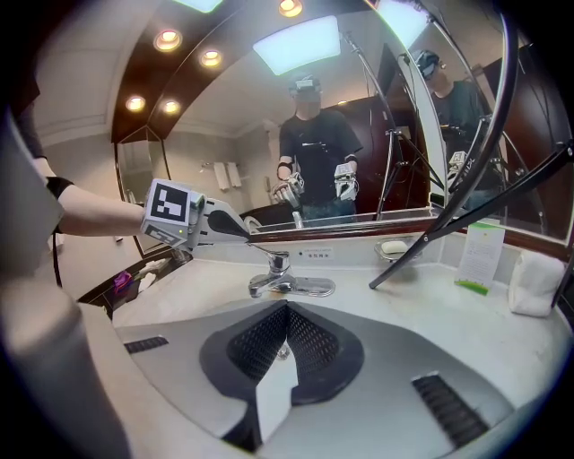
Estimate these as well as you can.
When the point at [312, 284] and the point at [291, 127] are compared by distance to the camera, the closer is the point at [312, 284].
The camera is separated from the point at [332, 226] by thirty-six centimetres.
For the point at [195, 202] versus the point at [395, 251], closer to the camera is the point at [195, 202].
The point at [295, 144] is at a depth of eighty-two centimetres.
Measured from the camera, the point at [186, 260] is eighty centimetres away.
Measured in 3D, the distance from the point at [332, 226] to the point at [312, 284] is seventeen centimetres.
